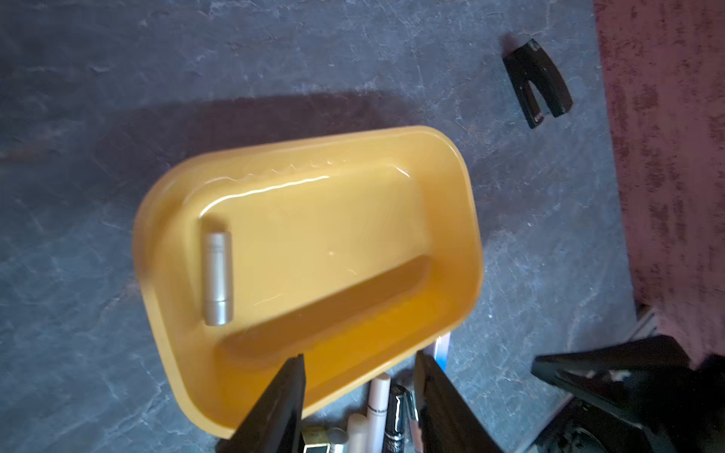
camera to the silver lipstick distance pls
[1] 4 centimetres
[2] 2 centimetres
[3] 19 centimetres
[4] 9 centimetres
[3] 19 centimetres
Depth reading at the storage box?
[1] 16 centimetres
[2] 26 centimetres
[2] 26 centimetres
The silver lipstick, length end to end?
[1] 13 centimetres
[2] 49 centimetres
[3] 7 centimetres
[4] 25 centimetres
[3] 7 centimetres
